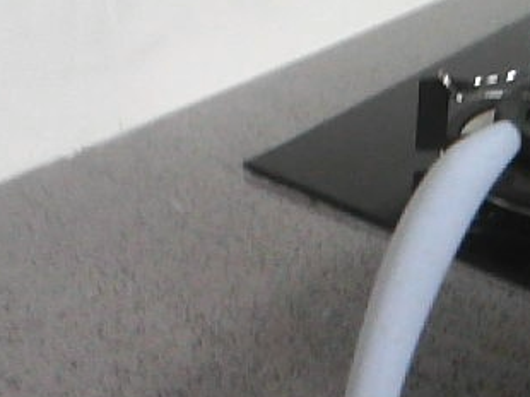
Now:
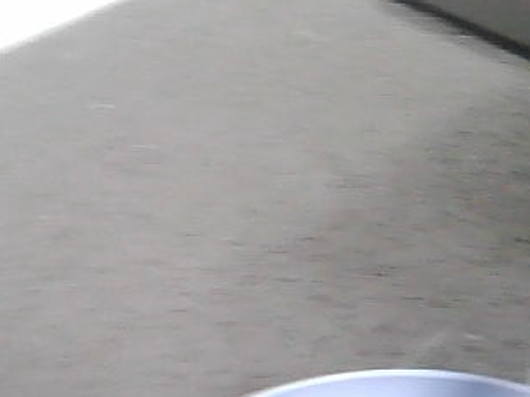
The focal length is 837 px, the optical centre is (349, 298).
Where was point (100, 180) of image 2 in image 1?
out of view
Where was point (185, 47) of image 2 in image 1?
[64, 222]
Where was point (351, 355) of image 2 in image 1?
out of view
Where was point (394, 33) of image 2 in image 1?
[256, 205]
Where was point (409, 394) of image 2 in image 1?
out of view
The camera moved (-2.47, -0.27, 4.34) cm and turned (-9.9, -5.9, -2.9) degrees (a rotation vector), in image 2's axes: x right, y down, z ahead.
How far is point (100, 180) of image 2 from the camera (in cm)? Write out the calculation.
In image 1: out of view, so can't triangulate
Estimated depth ≈ 38.5 cm
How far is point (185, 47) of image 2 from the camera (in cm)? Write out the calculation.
In image 1: (64, 222)
Lens distortion: small
With the camera's turn undone = (64, 222) rotated by (9.9, 5.9, 2.9) degrees = (158, 64)
Shift in x = 158 − 185 = -27 px
Pixels from centre = 158 − 349 = -191 px
Depth = (focal length × move right − pixels from centre × move ahead) / shift = (837 × (-2.47) − (-191) × 4.34) / (-27) = (-2067.39 − (-828.94)) / (-27) = -1238.45 / (-27) = 45.9 cm
